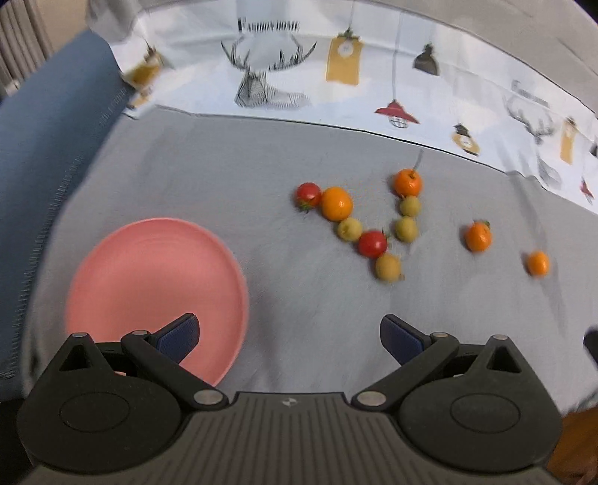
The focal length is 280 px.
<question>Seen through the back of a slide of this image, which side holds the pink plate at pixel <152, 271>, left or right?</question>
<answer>right</answer>
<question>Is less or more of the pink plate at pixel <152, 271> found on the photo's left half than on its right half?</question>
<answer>more</answer>
